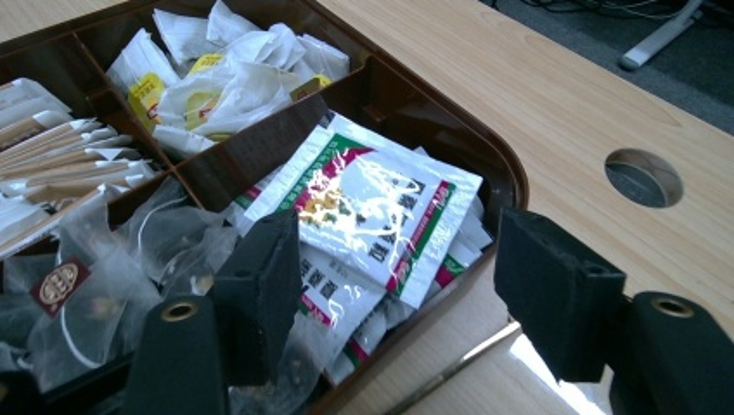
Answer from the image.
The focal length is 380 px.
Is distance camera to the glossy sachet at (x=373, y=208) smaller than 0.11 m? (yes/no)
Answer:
No.
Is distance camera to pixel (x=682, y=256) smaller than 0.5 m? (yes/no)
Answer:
Yes.
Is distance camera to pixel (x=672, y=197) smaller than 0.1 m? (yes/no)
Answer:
No.
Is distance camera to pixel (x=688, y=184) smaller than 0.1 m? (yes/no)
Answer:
No.
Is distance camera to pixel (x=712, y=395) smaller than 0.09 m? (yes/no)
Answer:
Yes.
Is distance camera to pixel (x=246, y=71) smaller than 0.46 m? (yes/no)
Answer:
Yes.
